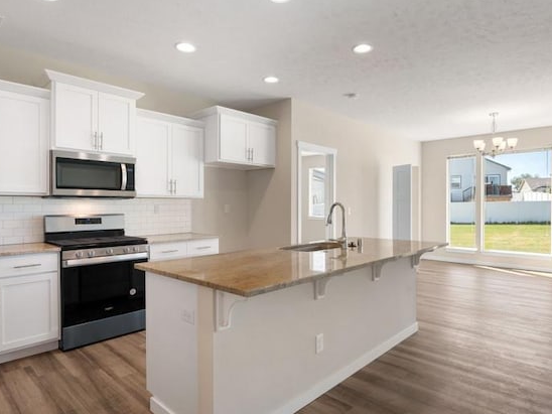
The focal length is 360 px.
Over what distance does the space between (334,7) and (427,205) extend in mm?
6423

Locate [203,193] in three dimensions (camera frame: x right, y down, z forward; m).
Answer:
(-0.93, -0.17, 4.71)

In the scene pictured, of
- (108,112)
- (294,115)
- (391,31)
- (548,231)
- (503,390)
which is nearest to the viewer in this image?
(503,390)

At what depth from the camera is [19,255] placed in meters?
2.88

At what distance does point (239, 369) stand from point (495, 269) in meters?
6.59

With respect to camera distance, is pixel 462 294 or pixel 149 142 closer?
pixel 149 142

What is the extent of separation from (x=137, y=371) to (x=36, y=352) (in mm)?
1043

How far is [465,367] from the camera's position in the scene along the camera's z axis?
274cm

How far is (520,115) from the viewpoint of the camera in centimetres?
569

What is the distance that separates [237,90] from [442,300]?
12.3ft

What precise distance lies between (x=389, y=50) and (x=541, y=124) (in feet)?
15.7

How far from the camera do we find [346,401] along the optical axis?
7.48 feet

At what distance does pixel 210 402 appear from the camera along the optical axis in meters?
1.78

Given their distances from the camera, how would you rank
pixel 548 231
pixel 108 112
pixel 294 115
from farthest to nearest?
pixel 548 231, pixel 294 115, pixel 108 112

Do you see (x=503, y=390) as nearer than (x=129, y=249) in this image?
Yes

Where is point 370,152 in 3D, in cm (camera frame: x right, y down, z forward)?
(169, -98, 646)

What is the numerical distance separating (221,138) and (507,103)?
13.1 feet

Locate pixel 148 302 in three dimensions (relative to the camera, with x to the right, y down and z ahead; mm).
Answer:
(-773, 581, 2207)

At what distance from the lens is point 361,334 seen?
2784 mm

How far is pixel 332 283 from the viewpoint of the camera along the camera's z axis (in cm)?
250

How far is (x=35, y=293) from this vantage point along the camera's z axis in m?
2.97

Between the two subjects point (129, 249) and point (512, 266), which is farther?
point (512, 266)

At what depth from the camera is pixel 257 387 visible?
77.6 inches
